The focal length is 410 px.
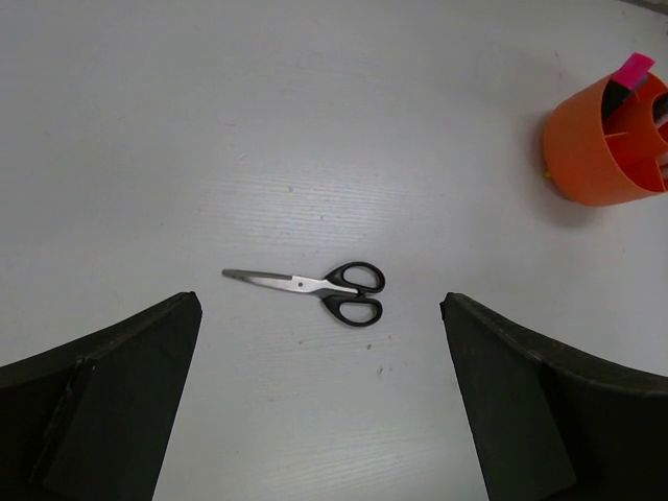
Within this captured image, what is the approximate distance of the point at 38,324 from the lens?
313 mm

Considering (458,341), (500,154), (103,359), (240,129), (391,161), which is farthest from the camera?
(500,154)

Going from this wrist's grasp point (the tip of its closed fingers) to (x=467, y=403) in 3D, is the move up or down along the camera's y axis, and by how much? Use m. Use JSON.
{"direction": "down", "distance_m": 0.030}

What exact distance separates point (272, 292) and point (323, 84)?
0.732 ft

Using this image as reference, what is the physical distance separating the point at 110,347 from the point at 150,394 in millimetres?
25

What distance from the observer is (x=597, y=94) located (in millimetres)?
439

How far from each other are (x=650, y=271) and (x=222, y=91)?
23.79 inches

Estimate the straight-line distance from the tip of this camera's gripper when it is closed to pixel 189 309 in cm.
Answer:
4.6

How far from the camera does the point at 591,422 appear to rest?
0.065 meters

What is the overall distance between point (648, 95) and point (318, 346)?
449 mm

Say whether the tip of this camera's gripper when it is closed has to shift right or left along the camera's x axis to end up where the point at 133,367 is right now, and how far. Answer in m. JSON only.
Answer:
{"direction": "left", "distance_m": 0.045}

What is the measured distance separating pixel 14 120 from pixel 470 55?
48.0 centimetres

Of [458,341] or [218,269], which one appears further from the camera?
[218,269]

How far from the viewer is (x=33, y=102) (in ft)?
1.084

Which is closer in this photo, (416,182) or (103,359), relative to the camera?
(103,359)

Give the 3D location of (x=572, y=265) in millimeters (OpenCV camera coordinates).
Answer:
(300, 12, 515)

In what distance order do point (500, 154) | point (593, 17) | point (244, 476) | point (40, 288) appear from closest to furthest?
point (40, 288)
point (244, 476)
point (500, 154)
point (593, 17)

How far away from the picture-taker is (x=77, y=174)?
0.335 m

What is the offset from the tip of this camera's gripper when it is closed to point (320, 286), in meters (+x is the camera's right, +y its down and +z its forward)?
(-0.010, 0.013, 0.244)

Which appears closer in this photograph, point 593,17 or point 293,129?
point 293,129

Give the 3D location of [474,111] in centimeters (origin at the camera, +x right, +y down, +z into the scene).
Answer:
(16.6, -17.6, 49.2)

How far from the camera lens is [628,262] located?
552 mm

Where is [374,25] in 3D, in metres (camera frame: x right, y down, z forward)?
(0.042, -0.260, 0.457)

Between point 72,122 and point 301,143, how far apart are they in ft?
0.651

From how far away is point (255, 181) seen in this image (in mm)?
387

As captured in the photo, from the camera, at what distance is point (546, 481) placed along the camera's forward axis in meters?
0.080

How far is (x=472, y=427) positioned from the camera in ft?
0.400
